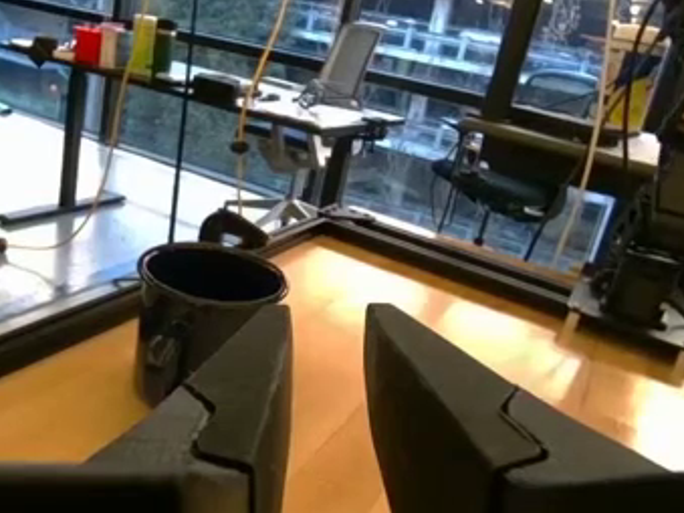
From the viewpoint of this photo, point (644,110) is 1.32 m away.
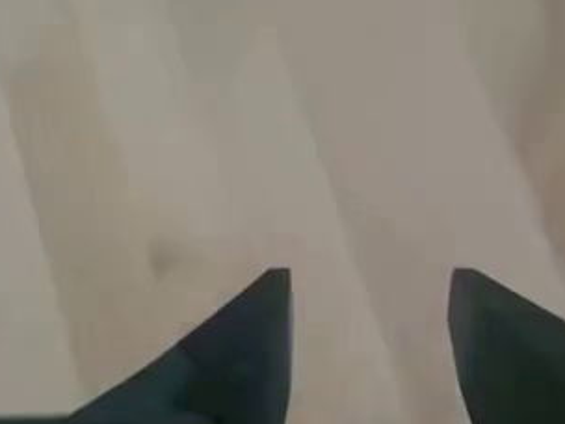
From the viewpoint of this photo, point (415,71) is 0.30 m away.
